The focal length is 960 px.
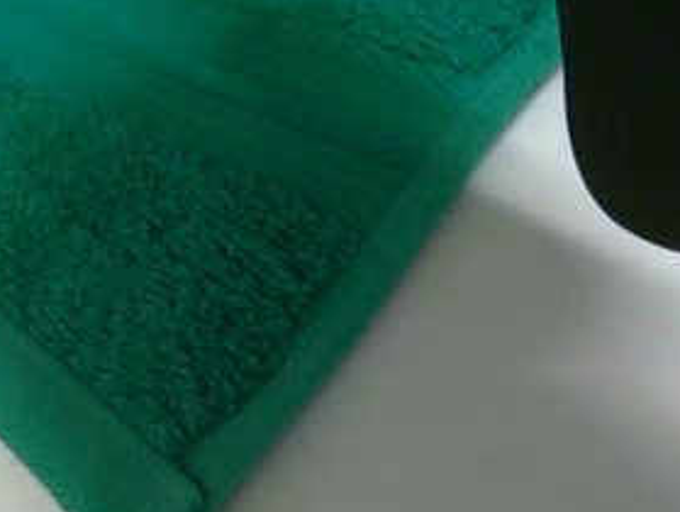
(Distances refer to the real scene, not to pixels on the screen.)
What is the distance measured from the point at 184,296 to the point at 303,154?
0.123 feet

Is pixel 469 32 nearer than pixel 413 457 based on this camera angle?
No

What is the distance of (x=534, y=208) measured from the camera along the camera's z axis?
165 millimetres

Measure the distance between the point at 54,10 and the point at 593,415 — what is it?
0.179 meters

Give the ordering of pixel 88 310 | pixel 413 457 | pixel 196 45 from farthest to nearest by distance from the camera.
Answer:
pixel 196 45
pixel 88 310
pixel 413 457

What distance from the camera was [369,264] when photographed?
170mm

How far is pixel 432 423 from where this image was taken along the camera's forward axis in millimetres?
152

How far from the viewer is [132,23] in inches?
9.27

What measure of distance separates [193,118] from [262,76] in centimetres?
1.7

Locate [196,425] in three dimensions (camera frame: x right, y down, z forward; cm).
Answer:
(-2.4, 2.8, 16.2)

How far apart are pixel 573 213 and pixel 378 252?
3.2cm

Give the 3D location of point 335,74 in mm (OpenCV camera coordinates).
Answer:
(-1, -38, 201)

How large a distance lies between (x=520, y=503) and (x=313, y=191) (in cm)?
6.9

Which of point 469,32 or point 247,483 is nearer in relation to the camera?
point 247,483

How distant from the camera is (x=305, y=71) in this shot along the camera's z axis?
204 mm

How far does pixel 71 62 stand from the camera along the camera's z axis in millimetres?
235

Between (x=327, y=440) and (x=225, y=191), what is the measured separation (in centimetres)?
5.9

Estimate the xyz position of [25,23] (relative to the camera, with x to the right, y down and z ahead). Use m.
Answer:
(-0.087, -0.065, 0.253)

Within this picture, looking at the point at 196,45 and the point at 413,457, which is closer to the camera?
the point at 413,457

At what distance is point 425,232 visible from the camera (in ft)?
0.561

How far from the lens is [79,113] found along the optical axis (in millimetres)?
222

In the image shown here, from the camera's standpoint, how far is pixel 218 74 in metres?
0.213

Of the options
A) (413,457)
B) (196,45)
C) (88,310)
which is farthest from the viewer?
(196,45)
